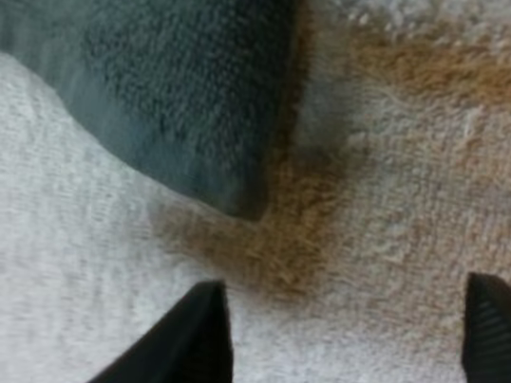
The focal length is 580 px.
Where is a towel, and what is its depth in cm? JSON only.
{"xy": [141, 46], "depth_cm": 14.1}
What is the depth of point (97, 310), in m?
0.173
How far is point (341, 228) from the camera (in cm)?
15.9
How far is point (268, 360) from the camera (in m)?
0.172
